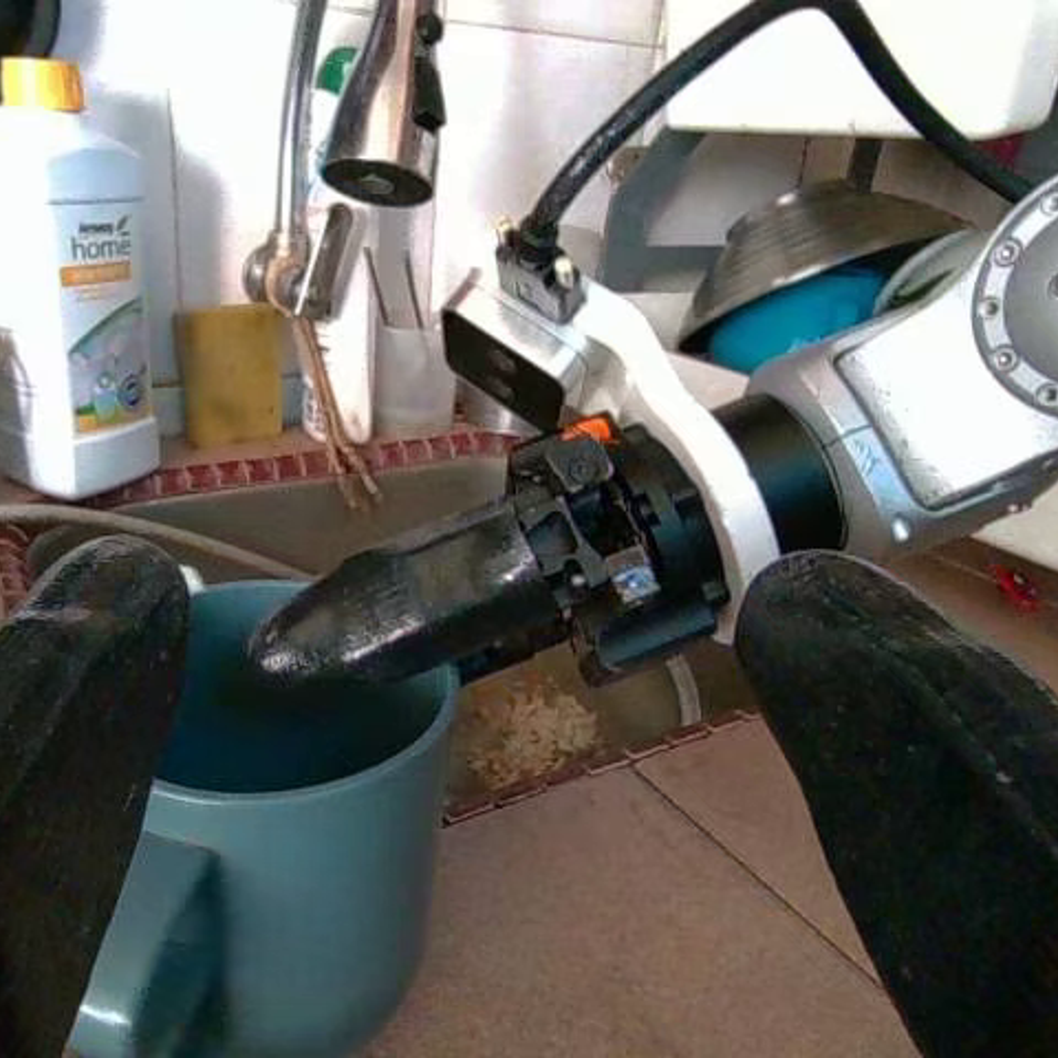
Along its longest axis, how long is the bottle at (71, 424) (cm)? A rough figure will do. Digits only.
22
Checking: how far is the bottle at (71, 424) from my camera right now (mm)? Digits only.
478
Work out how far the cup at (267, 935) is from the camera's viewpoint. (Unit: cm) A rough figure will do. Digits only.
17
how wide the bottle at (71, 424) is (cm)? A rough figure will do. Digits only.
7
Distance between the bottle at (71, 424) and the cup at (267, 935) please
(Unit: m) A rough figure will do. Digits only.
0.36
